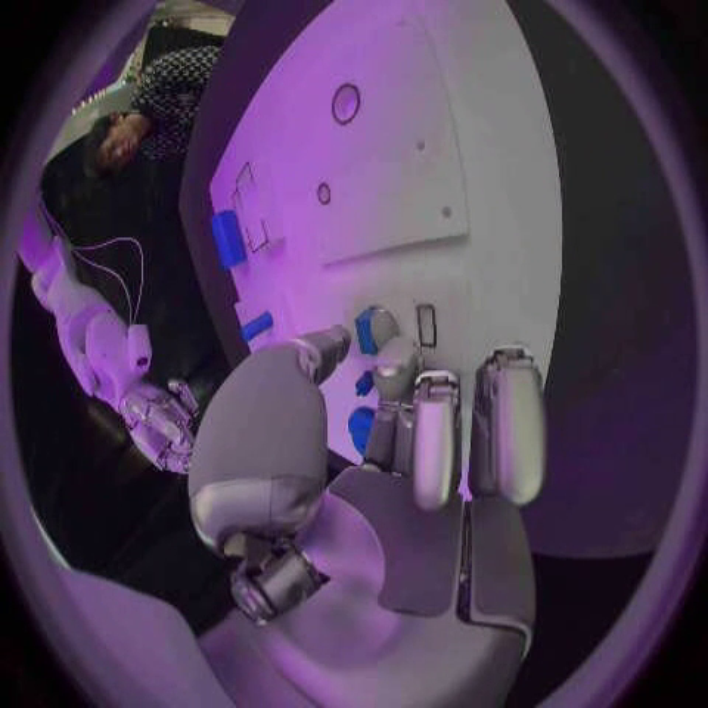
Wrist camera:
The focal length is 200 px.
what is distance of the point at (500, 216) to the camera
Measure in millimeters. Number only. 77
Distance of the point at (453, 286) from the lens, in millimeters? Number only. 105
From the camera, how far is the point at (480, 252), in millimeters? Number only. 91
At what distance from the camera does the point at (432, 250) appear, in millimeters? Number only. 105
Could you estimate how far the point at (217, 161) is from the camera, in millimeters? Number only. 196
